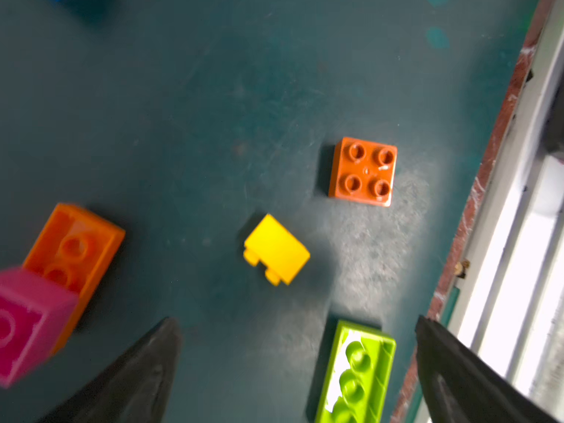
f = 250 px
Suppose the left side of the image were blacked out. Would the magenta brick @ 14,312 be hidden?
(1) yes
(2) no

1

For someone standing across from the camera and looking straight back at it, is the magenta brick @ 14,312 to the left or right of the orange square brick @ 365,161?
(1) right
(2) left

1

